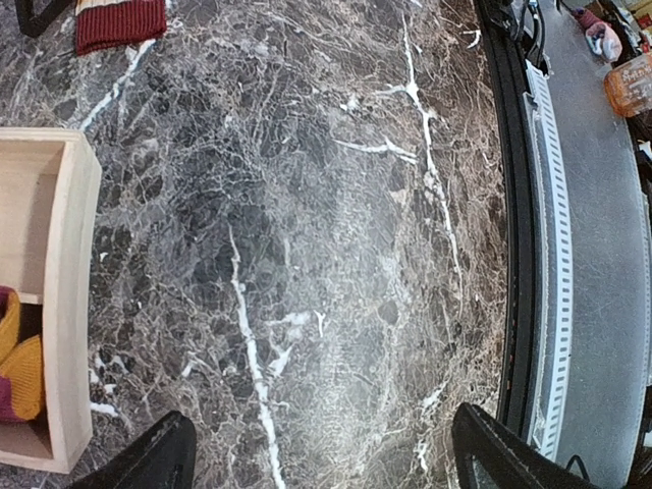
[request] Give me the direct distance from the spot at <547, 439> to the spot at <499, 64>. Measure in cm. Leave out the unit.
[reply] 43.1
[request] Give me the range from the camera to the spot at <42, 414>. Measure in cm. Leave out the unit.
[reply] 12.0
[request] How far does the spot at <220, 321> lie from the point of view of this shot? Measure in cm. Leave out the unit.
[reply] 19.5
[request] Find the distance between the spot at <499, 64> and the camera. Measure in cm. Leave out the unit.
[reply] 34.0
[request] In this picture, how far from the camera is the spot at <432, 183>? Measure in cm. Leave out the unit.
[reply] 26.7
